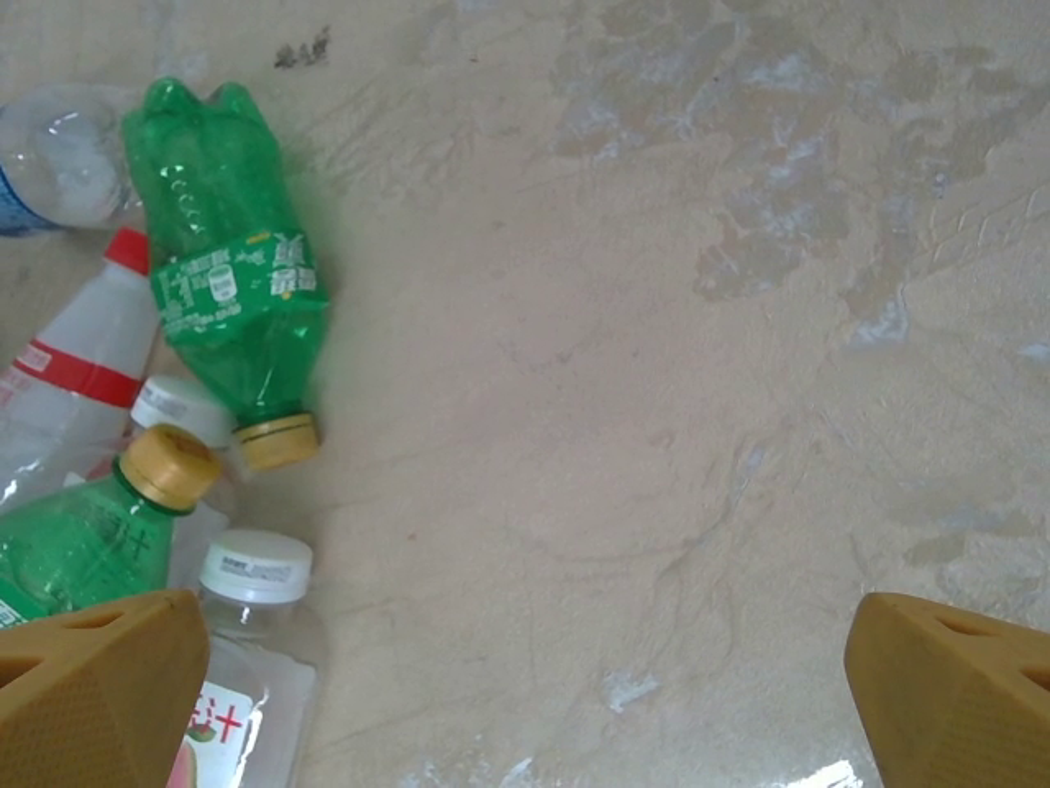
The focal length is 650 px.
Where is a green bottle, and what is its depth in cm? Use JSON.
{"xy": [238, 291], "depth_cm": 25.6}
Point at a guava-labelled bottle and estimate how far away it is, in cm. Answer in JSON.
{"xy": [246, 731], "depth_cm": 23.3}
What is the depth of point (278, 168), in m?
0.273
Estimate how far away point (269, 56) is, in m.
0.307
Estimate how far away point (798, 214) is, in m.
0.237
